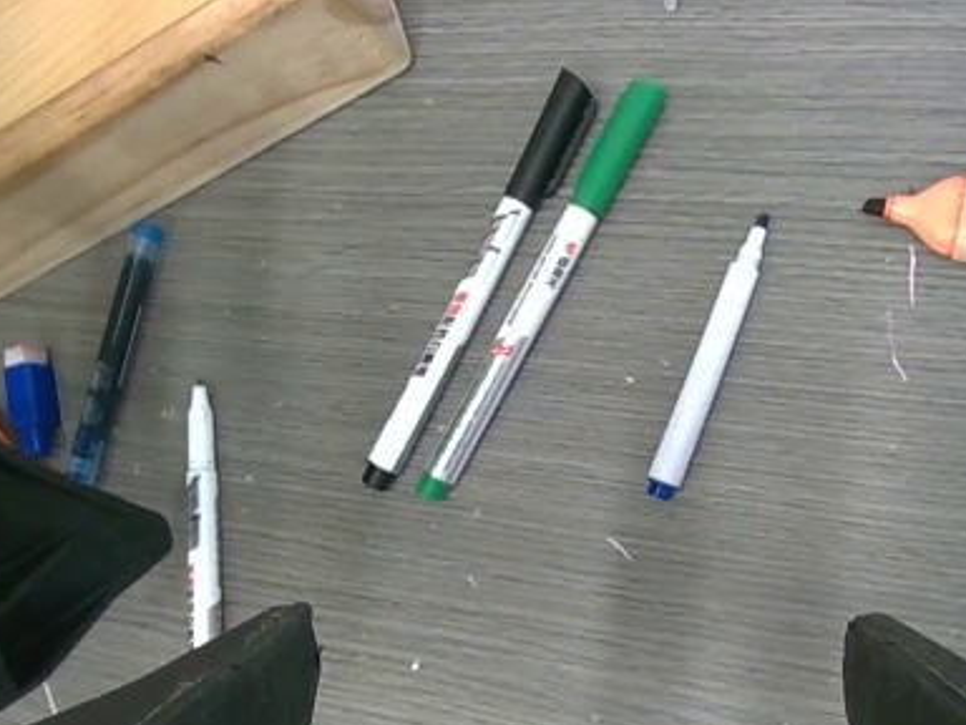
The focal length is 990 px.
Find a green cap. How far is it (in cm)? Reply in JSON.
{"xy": [635, 117], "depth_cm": 29.1}
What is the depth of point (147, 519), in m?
0.290
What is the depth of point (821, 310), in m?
0.283
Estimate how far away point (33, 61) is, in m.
0.362
